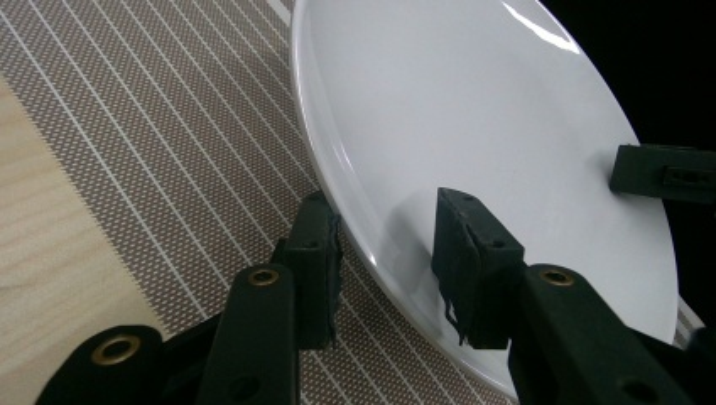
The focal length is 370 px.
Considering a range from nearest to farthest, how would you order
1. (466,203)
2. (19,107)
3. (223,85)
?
(466,203)
(19,107)
(223,85)

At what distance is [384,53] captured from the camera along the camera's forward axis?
146 millimetres

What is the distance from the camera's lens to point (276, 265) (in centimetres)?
7.2

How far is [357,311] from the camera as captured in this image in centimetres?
16.4

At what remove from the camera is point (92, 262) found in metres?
0.128

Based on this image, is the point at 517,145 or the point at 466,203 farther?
the point at 517,145

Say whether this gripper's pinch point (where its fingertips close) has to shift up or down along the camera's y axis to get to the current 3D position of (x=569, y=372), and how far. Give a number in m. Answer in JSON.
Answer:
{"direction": "down", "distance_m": 0.016}

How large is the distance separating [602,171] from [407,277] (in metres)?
0.154

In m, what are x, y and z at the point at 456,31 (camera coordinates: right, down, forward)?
(0.049, -0.084, 0.179)

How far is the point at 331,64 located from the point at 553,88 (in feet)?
0.472

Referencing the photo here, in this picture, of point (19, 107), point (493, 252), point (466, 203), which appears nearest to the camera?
point (493, 252)

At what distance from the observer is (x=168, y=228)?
14.6 cm

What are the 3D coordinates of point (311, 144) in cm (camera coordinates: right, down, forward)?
(-1.2, -1.5, 9.5)

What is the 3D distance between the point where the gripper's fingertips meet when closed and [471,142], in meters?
0.070

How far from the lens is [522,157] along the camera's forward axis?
17.2 centimetres

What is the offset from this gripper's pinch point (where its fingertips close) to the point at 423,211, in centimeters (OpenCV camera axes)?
(1.2, -0.4, 0.4)

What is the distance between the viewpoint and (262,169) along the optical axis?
0.587 ft

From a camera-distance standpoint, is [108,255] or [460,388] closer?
[108,255]

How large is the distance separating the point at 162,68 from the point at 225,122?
0.136ft

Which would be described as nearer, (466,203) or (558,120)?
(466,203)

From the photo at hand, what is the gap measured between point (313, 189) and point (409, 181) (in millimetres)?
76

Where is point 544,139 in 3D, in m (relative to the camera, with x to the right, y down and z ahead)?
(0.095, -0.032, 0.185)

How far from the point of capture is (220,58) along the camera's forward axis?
0.666ft

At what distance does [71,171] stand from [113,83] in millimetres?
50

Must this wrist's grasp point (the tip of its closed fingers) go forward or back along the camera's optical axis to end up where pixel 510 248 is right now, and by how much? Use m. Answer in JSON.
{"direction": "back", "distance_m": 0.042}

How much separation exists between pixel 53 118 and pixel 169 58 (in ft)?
0.208

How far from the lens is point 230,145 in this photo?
177mm
